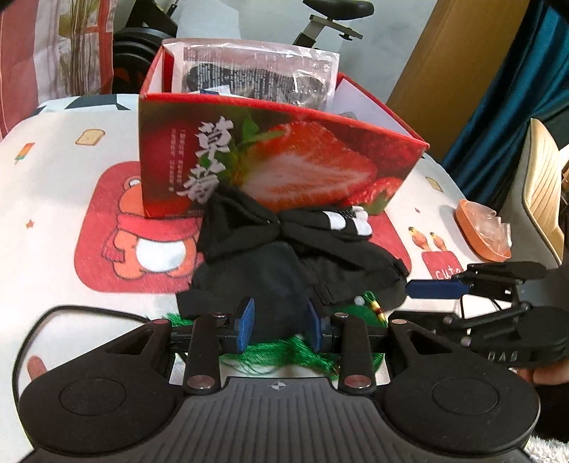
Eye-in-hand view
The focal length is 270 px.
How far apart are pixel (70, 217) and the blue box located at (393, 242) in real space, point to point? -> This image doesn't seem to have a blue box in it.
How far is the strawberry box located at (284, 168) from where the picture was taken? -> around 24.1 cm
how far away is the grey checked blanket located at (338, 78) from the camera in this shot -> There isn't a grey checked blanket in this view.
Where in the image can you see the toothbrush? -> This photo doesn't show any toothbrush.
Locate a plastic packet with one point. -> (260, 75)
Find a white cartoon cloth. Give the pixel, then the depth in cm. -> (63, 199), 22.0 cm
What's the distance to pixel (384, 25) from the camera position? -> around 68.4 cm
